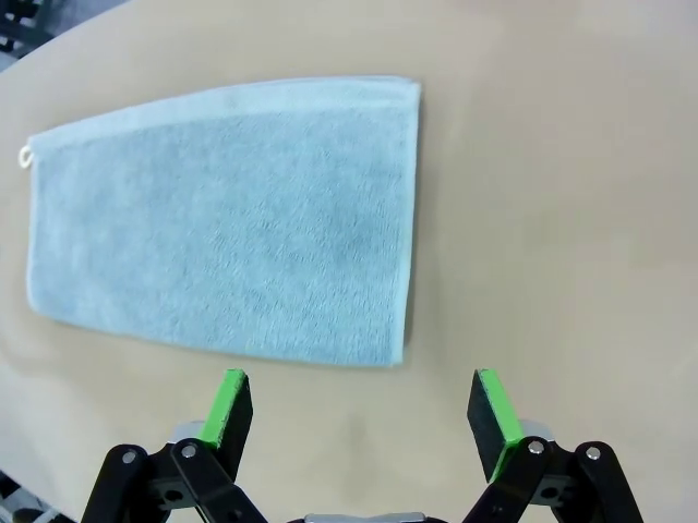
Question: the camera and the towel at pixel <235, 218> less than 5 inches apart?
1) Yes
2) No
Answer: 2

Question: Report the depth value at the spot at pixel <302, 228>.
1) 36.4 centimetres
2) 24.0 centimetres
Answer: 2

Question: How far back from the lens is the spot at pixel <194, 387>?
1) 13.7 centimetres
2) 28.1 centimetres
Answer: 2

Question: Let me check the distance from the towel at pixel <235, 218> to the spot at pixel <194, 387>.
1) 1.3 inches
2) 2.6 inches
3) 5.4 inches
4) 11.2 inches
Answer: 3

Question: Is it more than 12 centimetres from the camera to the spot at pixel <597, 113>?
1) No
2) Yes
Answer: 2

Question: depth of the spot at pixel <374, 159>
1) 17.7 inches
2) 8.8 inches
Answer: 2

